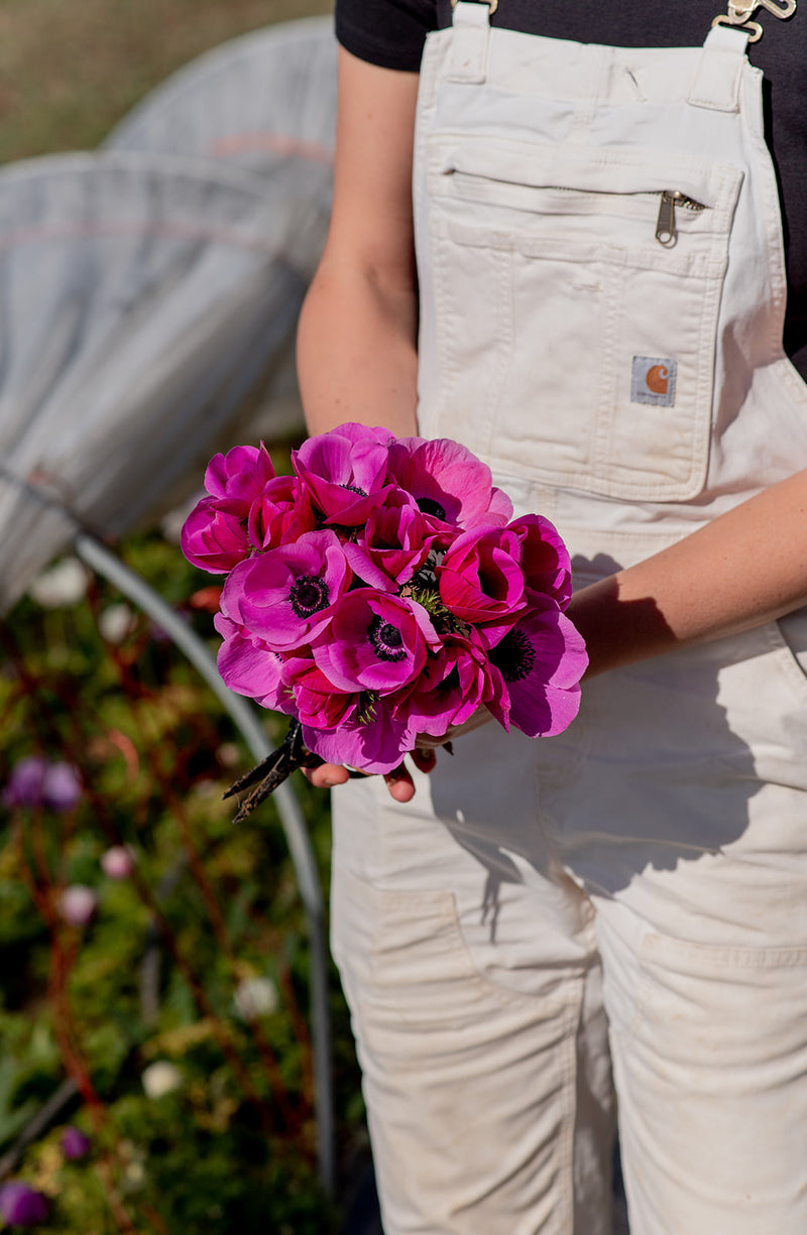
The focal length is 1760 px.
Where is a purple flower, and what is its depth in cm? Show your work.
Position in the image: (289, 591)
Edge pixels: (239, 623), (342, 553)
Size in pixels = √((342 - 239)² + (623 - 553)²) = 125 px
Actual size ≈ 6.6 cm
Depth = focal length · actual size / size in pixels = 1760 · 6.6 / 125 = 92.9 cm
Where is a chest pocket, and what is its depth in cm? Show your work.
Position in the image: (578, 311)
Edge pixels: (537, 144), (623, 498)
Size in pixels = √((623 - 537)² + (498 - 144)²) = 364 px
Actual size ≈ 21.6 cm
Depth = focal length · actual size / size in pixels = 1760 · 21.6 / 364 = 104.4 cm
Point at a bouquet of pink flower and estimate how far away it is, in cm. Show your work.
Position in the image: (385, 594)
Edge pixels: (193, 512), (578, 680)
Size in pixels = √((578 - 193)² + (680 - 512)²) = 420 px
Actual size ≈ 22.3 cm
Depth = focal length · actual size / size in pixels = 1760 · 22.3 / 420 = 93.4 cm
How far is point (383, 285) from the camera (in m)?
1.167
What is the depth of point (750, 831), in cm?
105.2
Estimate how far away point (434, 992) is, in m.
1.167
